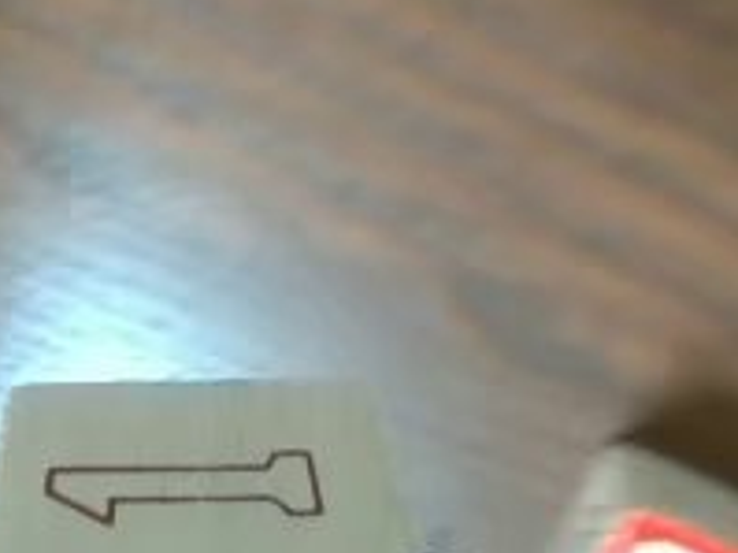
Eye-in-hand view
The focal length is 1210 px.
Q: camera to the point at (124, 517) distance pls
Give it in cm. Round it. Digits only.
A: 8
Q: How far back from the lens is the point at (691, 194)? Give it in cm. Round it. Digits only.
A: 21
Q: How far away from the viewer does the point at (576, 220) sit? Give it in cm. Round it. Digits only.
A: 21
